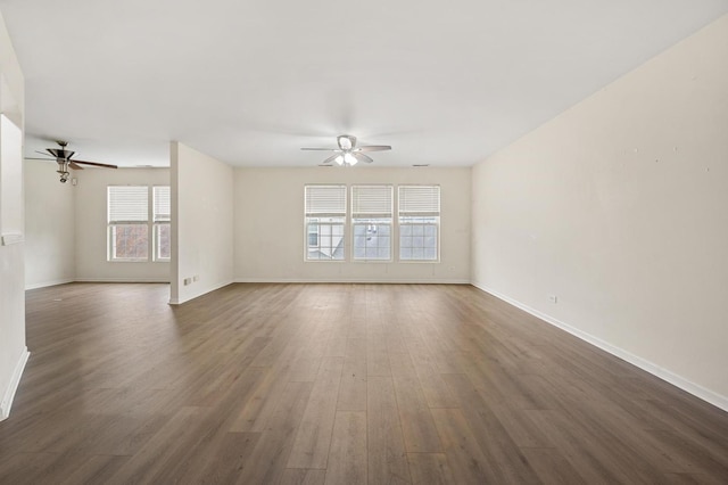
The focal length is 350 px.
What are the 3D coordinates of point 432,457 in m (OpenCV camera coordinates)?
(0.36, 1.13, 1.85)

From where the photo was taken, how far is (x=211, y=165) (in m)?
7.25

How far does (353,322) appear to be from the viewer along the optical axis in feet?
15.4

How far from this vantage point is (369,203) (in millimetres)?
8500

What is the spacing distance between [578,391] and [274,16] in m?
3.56

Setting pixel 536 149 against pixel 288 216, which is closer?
pixel 536 149

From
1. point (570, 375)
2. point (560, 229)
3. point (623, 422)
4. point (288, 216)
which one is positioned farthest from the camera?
point (288, 216)

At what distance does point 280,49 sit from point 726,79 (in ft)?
10.9

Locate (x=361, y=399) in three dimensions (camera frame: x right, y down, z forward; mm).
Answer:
(-20, 1120, 2518)

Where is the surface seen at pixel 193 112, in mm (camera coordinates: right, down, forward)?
(-2182, -1671, 4512)

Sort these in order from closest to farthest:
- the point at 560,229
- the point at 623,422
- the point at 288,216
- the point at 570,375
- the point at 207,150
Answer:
the point at 623,422 → the point at 570,375 → the point at 560,229 → the point at 207,150 → the point at 288,216

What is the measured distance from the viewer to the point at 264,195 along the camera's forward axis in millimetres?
8430

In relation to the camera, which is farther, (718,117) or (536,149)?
(536,149)

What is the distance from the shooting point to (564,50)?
297 cm

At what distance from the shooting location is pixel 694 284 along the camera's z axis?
2.68 m

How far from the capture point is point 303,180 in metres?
8.41

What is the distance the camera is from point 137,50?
300cm

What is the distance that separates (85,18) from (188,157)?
3894 millimetres

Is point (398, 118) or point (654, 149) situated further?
point (398, 118)

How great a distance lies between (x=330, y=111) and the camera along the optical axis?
441cm

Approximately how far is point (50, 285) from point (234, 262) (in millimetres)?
4101

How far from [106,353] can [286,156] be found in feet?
15.5

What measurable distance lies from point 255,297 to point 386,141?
3.66 m
